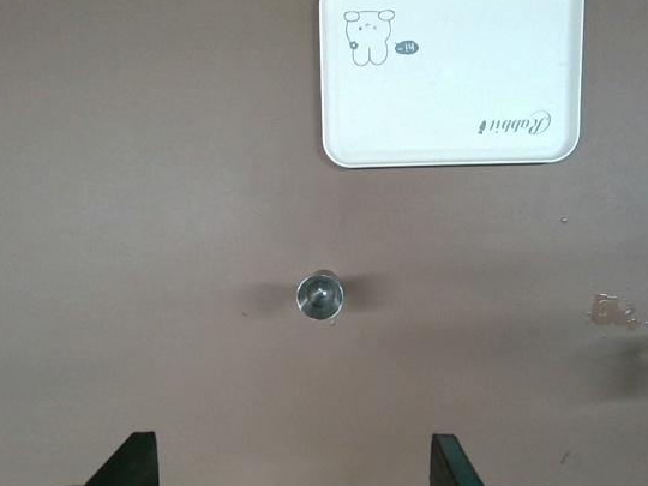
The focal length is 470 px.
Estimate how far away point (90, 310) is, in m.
0.598
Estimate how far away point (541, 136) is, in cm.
56.2
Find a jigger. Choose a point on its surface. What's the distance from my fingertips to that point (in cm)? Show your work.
Where the fingertips would meet: pixel (293, 461), depth ~ 16.4 cm
Jigger: pixel (319, 294), depth ~ 55.6 cm
Forward = object depth - fingertip depth = 55.6 - 16.4 = 39.2 cm
Right of the fingertips ~ 0.6 cm
Down from the fingertips ~ -5.2 cm
Straight-line distance = sqrt(forward**2 + right**2 + down**2) = sqrt(39.2**2 + 0.6**2 + (-5.2)**2) = 39.5 cm
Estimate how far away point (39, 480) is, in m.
0.627
